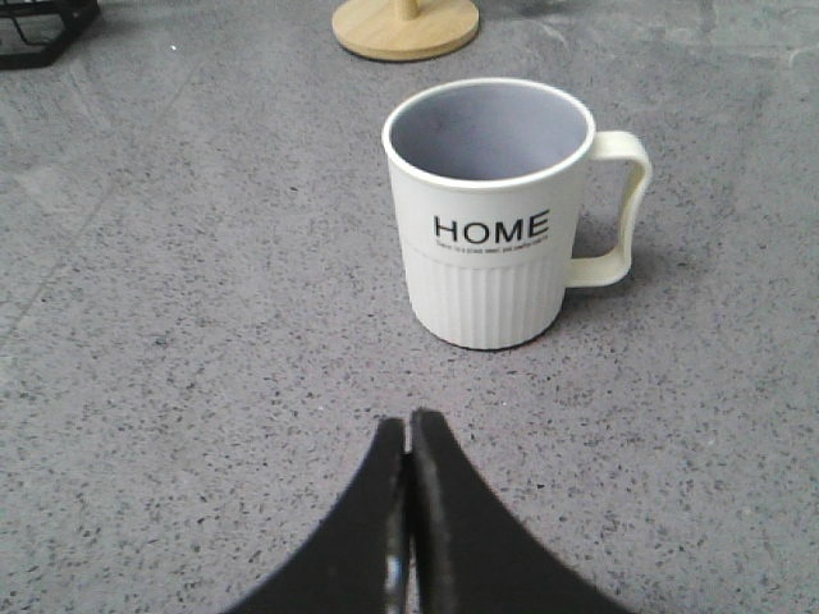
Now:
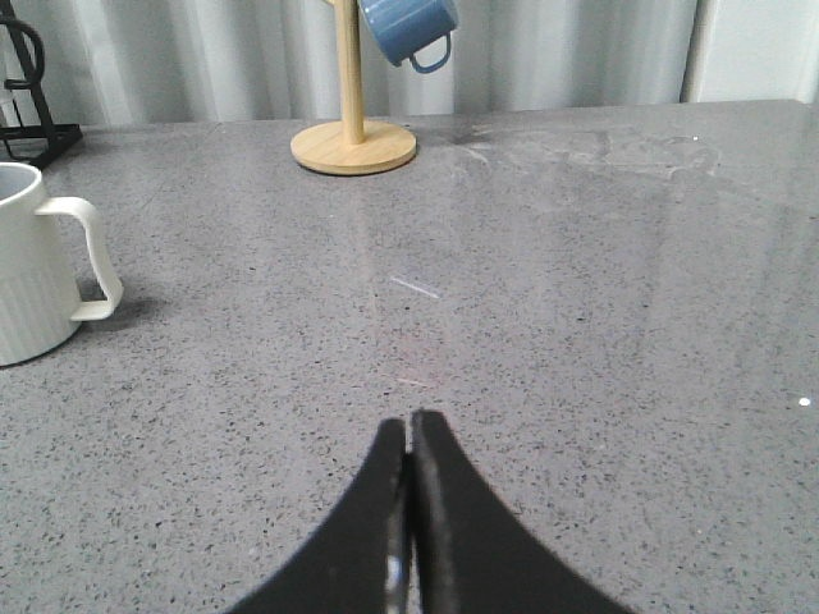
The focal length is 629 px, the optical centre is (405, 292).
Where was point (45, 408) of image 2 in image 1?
[74, 366]
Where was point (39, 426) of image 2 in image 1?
[68, 389]
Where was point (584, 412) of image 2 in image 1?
[687, 393]
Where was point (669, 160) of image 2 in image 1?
[790, 39]
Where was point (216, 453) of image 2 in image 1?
[261, 431]
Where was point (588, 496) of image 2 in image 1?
[694, 510]
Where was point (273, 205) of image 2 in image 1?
[314, 103]
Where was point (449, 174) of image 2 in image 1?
[519, 59]
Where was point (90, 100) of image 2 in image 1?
out of view
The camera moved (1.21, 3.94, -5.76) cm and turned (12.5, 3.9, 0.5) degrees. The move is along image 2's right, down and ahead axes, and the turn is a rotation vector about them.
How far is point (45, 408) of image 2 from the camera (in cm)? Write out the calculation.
Match in image 1: (74, 366)
Lens distortion: small
Without the rotation = (74, 366) rotated by (-12.5, -3.9, -0.5) degrees = (-1, 521)
Disparity in y = 521 − 408 = 113 px
Pixels from centre = 521 − 292 = 229 px
Depth = (focal length × move down − pixels from centre × move ahead) / disparity = (629 × 3.94 − 229 × (-5.76)) / 113 = (2478.26 − (-1319.04)) / 113 = 3797.3 / 113 = 33.6 cm
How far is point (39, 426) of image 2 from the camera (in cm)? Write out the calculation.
Match in image 1: (68, 389)
Lens distortion: small
Without the rotation = (68, 389) rotated by (-12.5, -3.9, -0.5) degrees = (-11, 548)
Disparity in y = 548 − 426 = 122 px
Pixels from centre = 548 − 292 = 256 px
Depth = (focal length × move down − pixels from centre × move ahead) / disparity = (629 × 3.94 − 256 × (-5.76)) / 122 = (2478.26 − (-1474.56)) / 122 = 3952.82 / 122 = 32.4 cm
